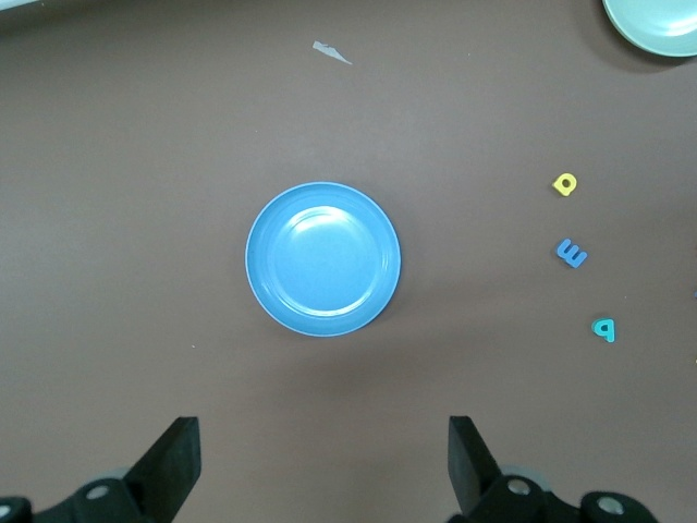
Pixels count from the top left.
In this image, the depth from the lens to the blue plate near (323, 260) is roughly 55.4 cm.
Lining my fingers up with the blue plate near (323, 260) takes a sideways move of 2.7 cm left.
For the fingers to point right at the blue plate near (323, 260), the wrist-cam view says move up.
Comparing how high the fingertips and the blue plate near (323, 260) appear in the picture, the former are lower.
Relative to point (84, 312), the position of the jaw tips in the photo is lower.
